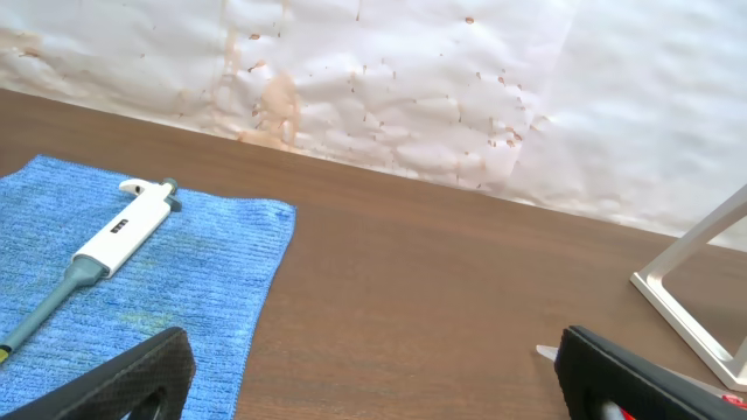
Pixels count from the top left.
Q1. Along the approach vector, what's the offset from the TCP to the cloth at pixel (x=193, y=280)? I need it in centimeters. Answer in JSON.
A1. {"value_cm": 18.0}

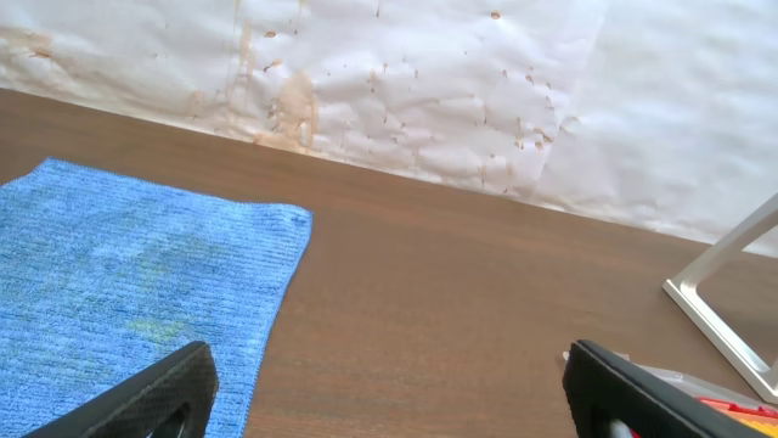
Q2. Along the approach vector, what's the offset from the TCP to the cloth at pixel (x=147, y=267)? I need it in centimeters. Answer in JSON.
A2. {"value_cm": 19.1}

